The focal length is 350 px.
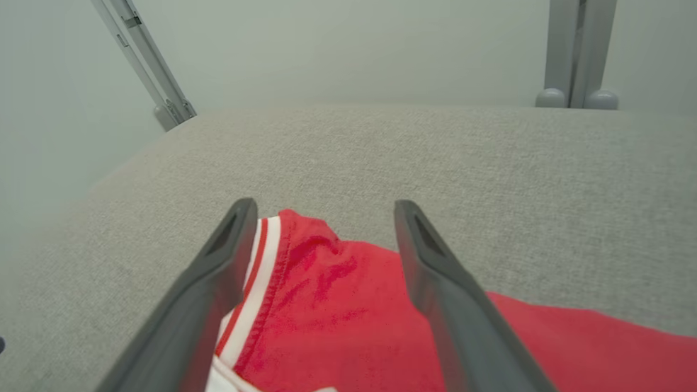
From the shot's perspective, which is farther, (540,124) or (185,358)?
(540,124)

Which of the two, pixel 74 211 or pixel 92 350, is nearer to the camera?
pixel 92 350

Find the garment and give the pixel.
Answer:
[357, 323]

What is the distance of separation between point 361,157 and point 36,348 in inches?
12.43

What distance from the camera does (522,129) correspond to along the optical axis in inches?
12.30

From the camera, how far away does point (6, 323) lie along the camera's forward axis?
0.932 feet

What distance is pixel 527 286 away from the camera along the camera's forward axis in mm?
193

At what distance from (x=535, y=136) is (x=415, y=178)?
10.5 centimetres

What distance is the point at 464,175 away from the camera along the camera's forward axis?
0.277 m

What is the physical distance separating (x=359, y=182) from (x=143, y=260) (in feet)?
0.664

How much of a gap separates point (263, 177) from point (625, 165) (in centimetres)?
29.1

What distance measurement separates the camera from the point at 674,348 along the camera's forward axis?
0.155 m

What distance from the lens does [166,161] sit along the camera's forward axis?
459mm

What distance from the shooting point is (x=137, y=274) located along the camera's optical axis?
0.923ft

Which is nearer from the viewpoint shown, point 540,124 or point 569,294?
point 569,294

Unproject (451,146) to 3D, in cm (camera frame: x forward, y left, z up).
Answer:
(31.4, -8.9, 4.3)

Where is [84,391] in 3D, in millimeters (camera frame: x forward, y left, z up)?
(213, 172, -129)

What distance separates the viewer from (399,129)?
1.194 ft
